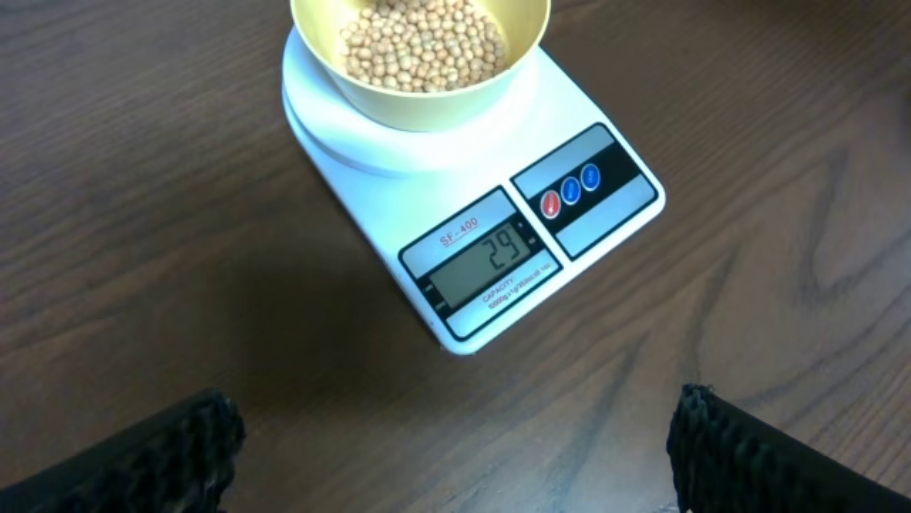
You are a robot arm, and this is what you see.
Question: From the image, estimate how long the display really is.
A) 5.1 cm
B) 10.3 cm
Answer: A)

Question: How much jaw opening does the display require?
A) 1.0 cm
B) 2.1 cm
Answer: B)

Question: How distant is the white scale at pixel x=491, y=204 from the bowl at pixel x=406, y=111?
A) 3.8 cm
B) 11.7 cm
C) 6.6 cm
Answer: C)

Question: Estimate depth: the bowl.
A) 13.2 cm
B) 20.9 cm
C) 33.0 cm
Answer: B)

